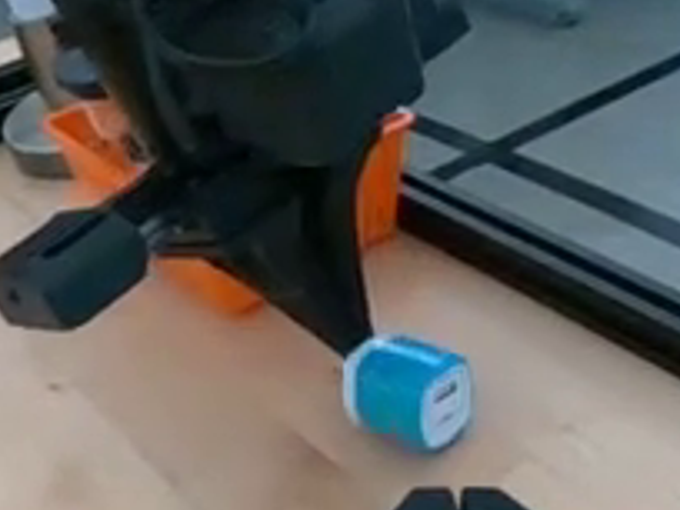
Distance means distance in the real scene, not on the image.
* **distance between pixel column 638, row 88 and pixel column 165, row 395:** 92.9 inches
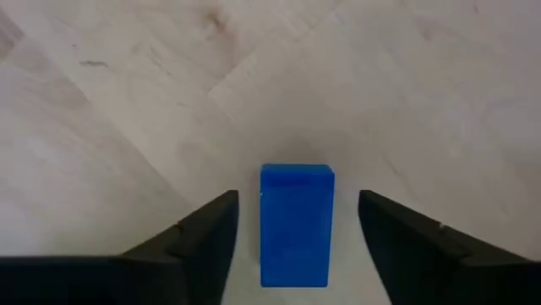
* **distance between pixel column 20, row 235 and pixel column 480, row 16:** 10.6 inches
